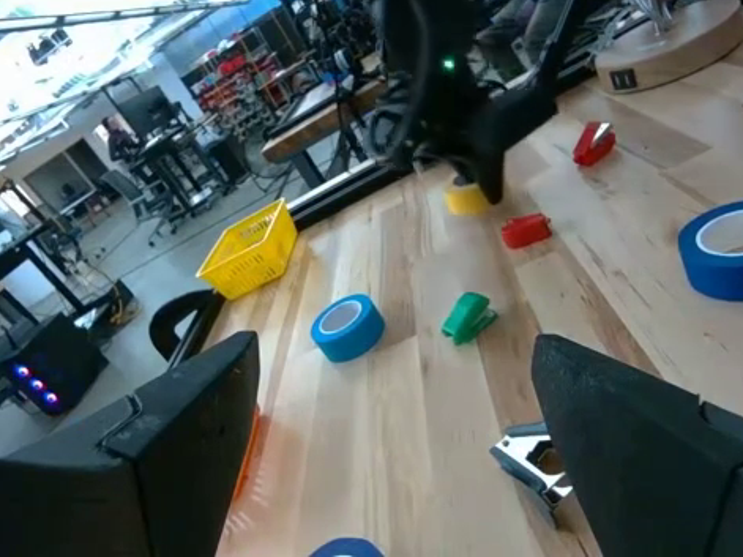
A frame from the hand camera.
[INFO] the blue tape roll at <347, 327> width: 52 millimetres
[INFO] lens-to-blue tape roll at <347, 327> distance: 391 millimetres
